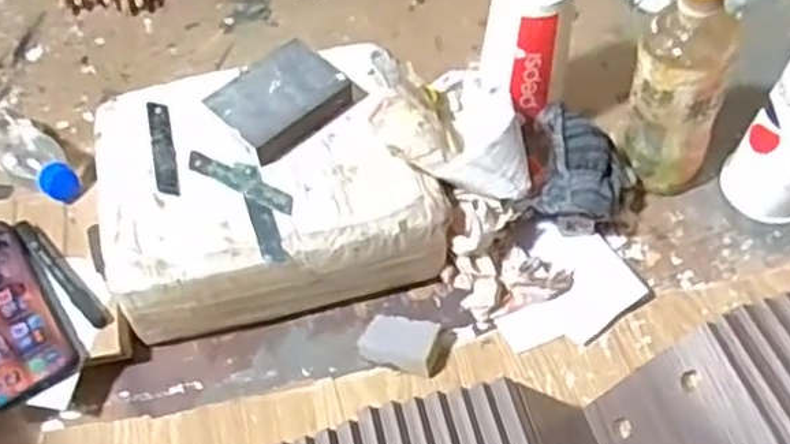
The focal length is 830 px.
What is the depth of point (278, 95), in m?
0.644
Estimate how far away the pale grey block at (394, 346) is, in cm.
64.8
